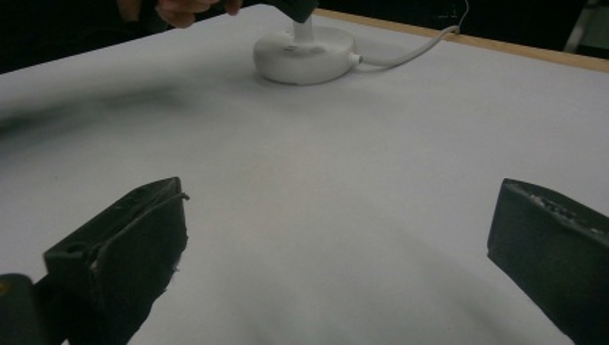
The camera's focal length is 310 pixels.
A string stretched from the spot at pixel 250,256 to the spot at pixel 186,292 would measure 3.8 cm.
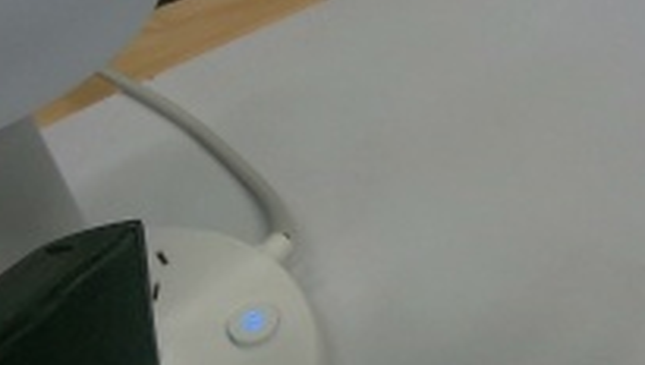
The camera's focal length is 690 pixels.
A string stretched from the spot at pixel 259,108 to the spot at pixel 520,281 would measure 15.7 cm.
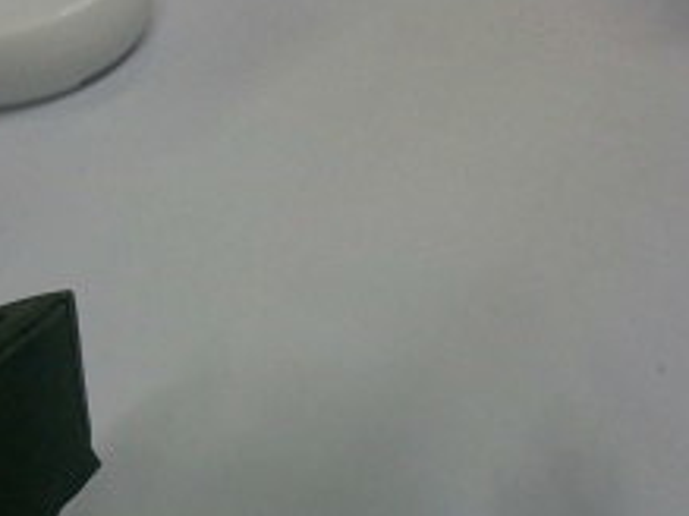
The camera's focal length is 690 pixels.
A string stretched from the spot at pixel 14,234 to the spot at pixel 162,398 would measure 7.7 cm.
